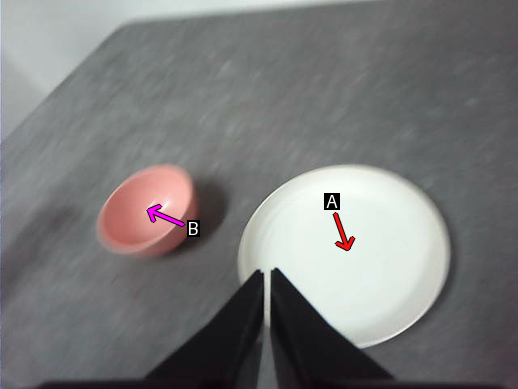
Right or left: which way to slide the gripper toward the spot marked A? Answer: right
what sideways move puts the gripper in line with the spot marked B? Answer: 154 mm to the left
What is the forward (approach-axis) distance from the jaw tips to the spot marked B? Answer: ~340 mm
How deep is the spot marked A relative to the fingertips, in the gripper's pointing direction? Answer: ~227 mm
